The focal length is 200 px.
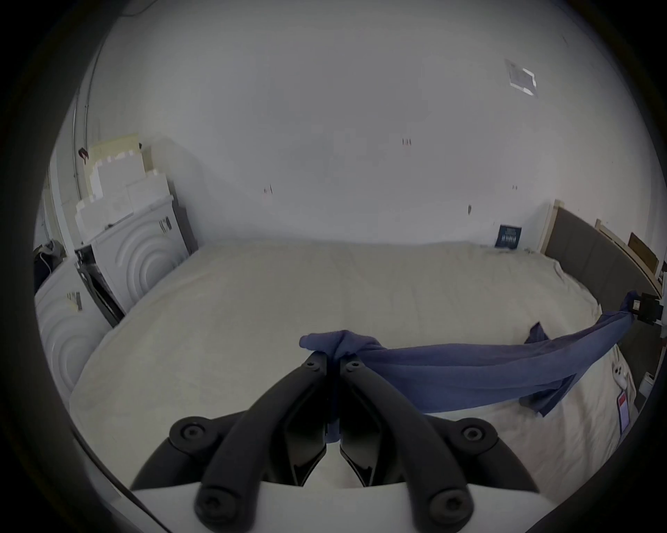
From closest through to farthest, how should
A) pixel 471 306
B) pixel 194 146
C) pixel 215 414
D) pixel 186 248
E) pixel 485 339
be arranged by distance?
pixel 215 414 < pixel 485 339 < pixel 471 306 < pixel 194 146 < pixel 186 248

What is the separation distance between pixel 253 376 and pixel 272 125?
3.126 ft

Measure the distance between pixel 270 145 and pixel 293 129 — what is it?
0.136 meters

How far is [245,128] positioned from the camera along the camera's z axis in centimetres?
72.4

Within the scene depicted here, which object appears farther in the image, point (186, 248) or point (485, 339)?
point (186, 248)

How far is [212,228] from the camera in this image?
1.054 meters

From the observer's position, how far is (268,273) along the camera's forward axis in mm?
706

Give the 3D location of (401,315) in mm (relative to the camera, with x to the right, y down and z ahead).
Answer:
(180, 131, 502)

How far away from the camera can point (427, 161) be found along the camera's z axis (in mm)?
715

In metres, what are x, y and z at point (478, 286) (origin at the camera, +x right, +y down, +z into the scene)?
(0.501, 0.068, 0.565)

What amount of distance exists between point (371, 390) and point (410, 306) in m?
0.503

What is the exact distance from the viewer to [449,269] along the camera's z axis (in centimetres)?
67.3

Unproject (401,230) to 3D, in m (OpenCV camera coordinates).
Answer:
(0.327, -0.176, 0.907)

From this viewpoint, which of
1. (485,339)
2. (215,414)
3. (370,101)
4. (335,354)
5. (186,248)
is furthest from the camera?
(186,248)

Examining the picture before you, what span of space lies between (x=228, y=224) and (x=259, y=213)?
23.2 cm

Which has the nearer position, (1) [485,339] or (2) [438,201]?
(1) [485,339]

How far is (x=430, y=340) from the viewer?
1.378 ft

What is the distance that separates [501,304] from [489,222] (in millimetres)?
544

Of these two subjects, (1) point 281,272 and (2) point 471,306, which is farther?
(1) point 281,272

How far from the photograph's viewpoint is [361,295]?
584 mm

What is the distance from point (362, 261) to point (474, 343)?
493mm

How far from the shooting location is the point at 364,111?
0.641m

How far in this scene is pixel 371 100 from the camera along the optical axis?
2.000 feet
